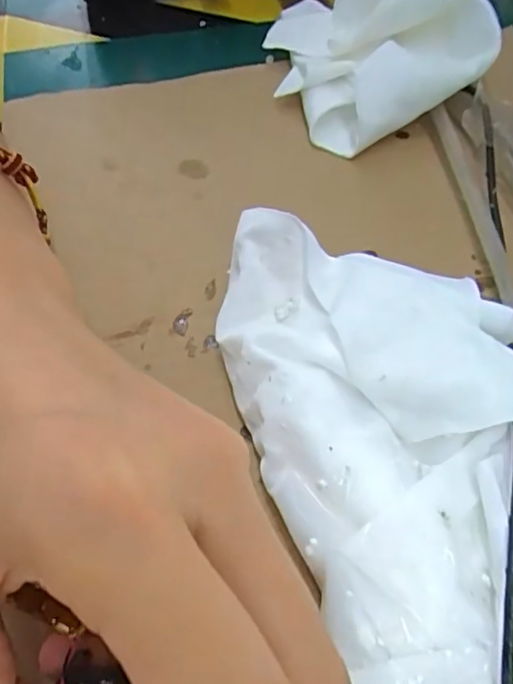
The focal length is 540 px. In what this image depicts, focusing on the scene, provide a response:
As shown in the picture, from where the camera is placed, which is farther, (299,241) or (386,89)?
(386,89)

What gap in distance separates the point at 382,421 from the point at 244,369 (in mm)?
42

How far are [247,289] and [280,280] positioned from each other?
0.012 metres

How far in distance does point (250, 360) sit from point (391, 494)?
53 millimetres

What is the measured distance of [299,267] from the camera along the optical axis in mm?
172

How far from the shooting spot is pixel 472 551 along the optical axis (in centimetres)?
13.7

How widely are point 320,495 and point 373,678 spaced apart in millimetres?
42

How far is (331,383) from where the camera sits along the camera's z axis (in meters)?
0.156

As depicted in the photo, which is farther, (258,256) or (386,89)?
(386,89)

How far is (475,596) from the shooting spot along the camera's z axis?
0.129m

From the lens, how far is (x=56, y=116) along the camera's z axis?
9.86 inches

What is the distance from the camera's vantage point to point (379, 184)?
24.5 cm

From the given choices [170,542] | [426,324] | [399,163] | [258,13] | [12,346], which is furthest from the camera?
[258,13]

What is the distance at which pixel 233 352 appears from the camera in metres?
0.164

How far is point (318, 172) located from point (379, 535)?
0.555ft

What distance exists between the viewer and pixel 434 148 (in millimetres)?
240

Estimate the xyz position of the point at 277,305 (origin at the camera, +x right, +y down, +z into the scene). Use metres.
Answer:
(0.007, -0.011, 0.174)

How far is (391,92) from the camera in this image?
0.245m

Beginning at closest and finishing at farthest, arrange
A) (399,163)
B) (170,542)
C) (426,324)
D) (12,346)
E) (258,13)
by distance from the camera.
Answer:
(170,542), (12,346), (426,324), (399,163), (258,13)

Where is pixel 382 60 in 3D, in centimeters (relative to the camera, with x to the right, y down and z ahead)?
(5.5, -12.2, 24.5)

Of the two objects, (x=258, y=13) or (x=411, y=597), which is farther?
(x=258, y=13)

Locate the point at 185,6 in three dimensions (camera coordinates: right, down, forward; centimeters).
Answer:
(-4.1, -19.3, 32.3)

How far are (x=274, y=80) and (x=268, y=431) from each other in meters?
0.192
